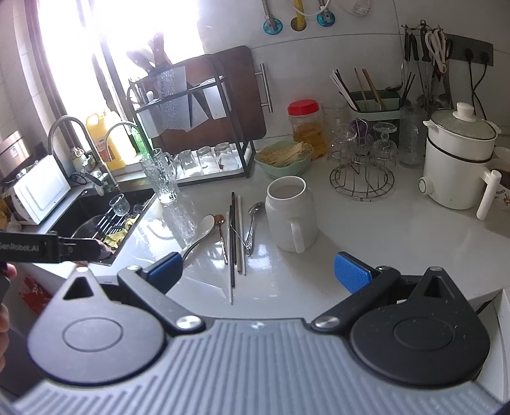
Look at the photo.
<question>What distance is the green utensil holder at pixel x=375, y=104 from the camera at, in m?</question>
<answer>0.57 metres</answer>
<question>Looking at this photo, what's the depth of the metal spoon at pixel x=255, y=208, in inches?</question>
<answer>22 inches</answer>
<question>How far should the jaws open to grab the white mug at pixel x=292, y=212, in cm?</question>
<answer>8 centimetres</answer>
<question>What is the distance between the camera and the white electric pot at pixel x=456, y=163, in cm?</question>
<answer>33 centimetres</answer>
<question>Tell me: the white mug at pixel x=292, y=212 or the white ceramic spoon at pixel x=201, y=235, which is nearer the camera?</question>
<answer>the white mug</answer>
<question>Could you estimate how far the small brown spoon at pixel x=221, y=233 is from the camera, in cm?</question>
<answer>52 centimetres</answer>
